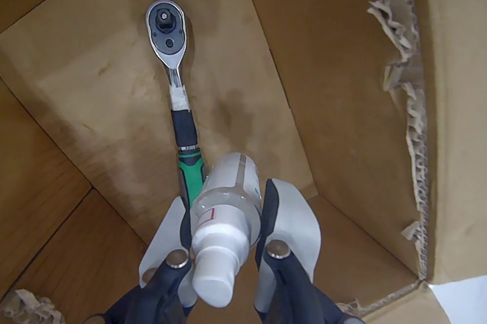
Question: Is the white cap small enough across to fit a 30 mm opening? (yes/no)
Answer: Yes.

Question: What distance is there between the brown cardboard box at (53, 183) and the green-handled ratchet wrench at (165, 18)?
Answer: 165 mm.

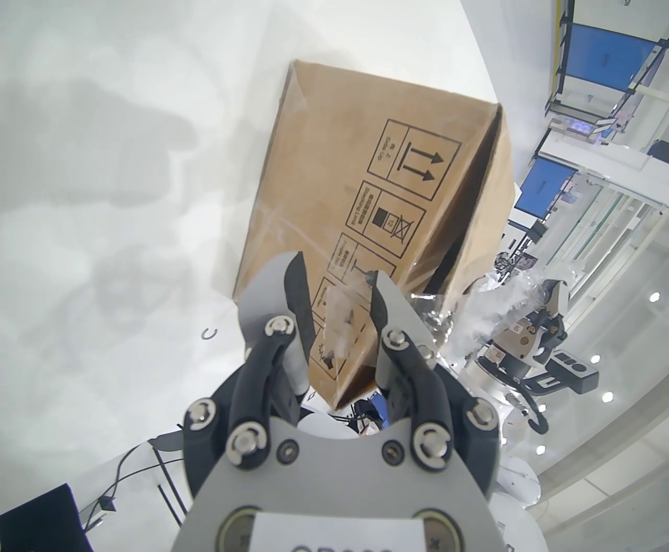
Question: Is the labelled box at (379, 215) small enough across to fit a 47 mm opening? (yes/no)
Answer: Yes.

Question: What distance is there between the brown cardboard box at (393, 177) and the labelled box at (379, 215)?
Answer: 24 mm.

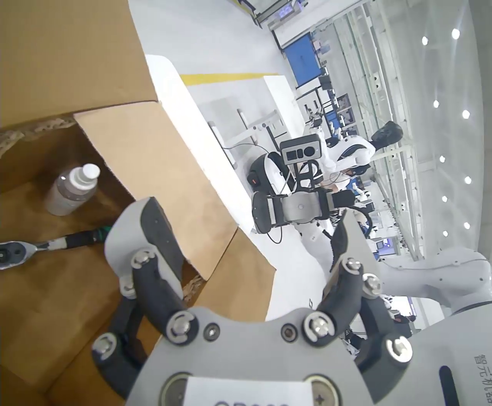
Question: What distance is there between the brown corrugated cardboard box at (79, 99) and the white cap at (84, 177)?
Answer: 75 mm.

